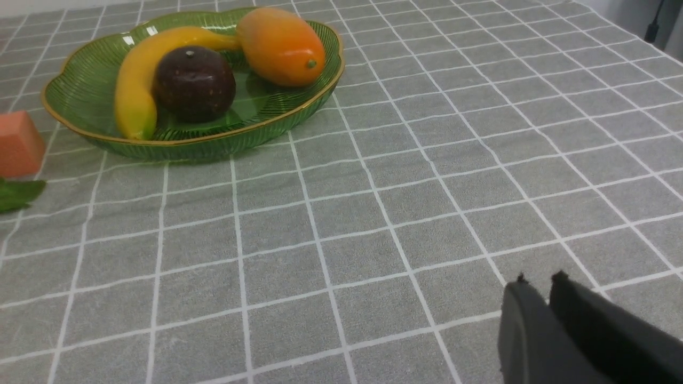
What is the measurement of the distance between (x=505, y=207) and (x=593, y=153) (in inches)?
3.77

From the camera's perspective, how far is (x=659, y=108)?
1.319 feet

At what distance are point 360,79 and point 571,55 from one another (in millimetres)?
211

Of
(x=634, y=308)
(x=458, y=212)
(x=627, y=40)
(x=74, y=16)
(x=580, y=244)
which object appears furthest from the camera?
(x=74, y=16)

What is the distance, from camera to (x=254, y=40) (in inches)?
16.72

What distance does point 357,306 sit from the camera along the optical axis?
26.6cm

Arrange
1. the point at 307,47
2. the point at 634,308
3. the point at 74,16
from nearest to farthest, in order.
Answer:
the point at 634,308
the point at 307,47
the point at 74,16

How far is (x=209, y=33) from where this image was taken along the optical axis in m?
0.470

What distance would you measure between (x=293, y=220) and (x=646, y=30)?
891 mm

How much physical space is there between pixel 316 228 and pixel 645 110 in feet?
0.965

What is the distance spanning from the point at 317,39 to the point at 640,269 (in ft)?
0.979

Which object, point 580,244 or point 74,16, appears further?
point 74,16

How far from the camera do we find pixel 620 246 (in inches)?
11.44

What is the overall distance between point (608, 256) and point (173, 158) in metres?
0.297

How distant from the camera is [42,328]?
265mm

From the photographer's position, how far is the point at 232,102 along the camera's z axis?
1.450ft

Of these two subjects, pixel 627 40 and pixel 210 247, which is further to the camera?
pixel 627 40

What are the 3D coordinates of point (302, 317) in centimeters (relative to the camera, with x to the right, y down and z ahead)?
(-2.6, 6.3, 26.2)

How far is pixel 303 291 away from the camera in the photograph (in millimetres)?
275

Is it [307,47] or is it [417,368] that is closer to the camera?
[417,368]

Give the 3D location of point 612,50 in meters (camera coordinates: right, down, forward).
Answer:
(0.261, -0.150, 0.486)

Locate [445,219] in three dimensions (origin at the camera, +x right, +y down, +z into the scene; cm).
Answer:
(6.1, 1.2, 31.5)

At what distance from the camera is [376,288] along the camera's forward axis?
27.5cm
